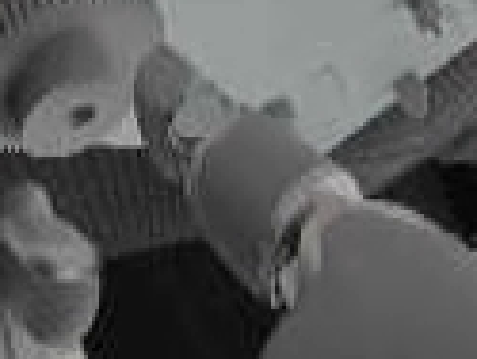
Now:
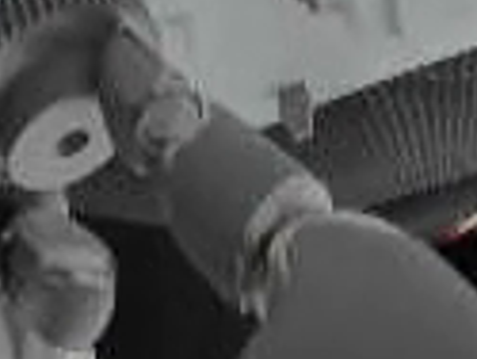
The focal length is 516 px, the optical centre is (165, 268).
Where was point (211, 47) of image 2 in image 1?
[348, 75]
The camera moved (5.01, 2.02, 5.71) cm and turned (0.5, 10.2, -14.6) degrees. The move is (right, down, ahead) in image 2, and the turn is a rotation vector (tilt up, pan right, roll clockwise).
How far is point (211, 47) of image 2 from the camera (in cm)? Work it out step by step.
In image 1: (348, 75)
Lens distortion: too large to triangulate
Estimated depth: about 23.1 cm
